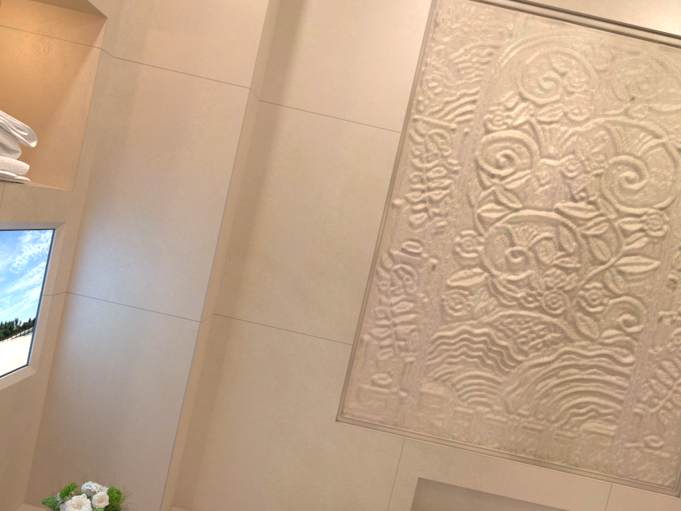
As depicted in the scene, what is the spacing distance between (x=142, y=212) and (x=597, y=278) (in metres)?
1.33

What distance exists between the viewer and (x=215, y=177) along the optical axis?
1.58 metres

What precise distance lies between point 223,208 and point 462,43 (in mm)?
846

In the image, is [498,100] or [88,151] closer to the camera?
[88,151]

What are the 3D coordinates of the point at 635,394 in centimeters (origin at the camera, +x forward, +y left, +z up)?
(178, -89, -42)

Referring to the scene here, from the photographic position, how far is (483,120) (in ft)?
5.72

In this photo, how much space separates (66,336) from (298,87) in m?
0.95

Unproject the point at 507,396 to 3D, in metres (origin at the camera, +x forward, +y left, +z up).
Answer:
(1.79, -0.51, -0.43)

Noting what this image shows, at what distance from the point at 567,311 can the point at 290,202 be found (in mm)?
891

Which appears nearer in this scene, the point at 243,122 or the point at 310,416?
the point at 243,122

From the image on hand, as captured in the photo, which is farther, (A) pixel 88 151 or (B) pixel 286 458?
(B) pixel 286 458

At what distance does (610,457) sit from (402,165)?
1.09 m

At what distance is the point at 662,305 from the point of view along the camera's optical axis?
5.80 ft

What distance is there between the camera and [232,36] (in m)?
1.56

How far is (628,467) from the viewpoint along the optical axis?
5.89 feet

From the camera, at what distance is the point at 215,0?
155 cm

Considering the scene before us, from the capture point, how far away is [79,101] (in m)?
1.49

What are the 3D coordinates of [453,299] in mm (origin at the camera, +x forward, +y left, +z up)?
(1771, -339, -133)

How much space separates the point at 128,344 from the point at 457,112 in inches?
45.1

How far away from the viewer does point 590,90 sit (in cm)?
173

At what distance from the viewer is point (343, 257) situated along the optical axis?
5.70ft
